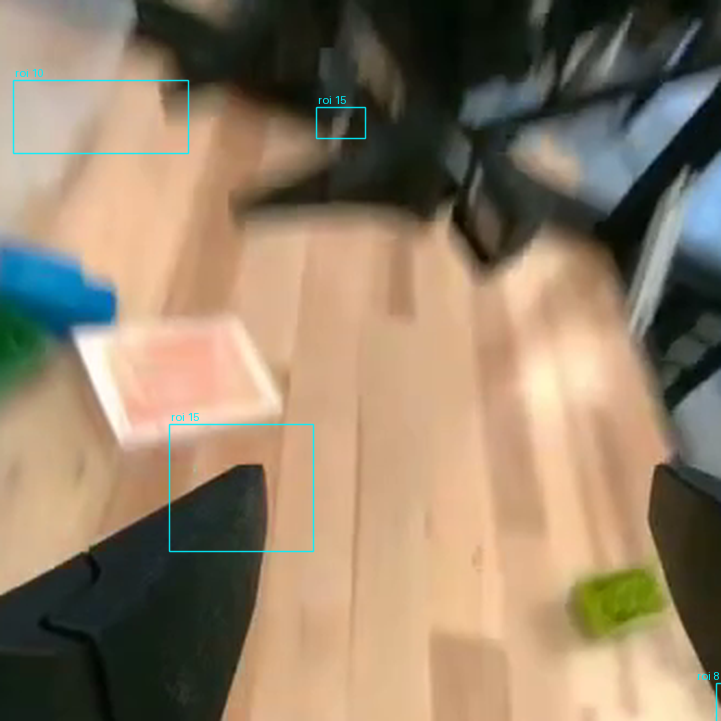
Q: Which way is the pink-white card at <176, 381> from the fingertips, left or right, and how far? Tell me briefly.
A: 0.128 m to the left, approximately.
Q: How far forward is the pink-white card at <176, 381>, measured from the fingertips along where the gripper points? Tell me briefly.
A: About 0.240 m.
